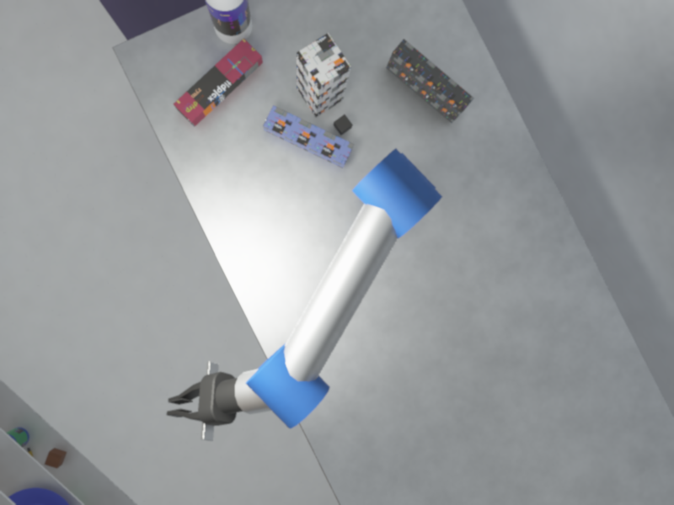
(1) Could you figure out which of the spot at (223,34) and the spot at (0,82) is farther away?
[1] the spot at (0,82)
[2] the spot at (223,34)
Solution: [1]
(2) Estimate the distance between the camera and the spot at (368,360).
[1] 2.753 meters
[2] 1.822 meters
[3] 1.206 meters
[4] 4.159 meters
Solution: [3]
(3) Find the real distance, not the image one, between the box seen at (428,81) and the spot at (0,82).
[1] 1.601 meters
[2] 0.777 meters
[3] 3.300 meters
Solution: [1]
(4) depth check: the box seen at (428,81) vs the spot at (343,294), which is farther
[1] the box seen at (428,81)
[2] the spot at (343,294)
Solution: [1]
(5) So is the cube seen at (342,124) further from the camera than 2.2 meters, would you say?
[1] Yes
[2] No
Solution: [2]
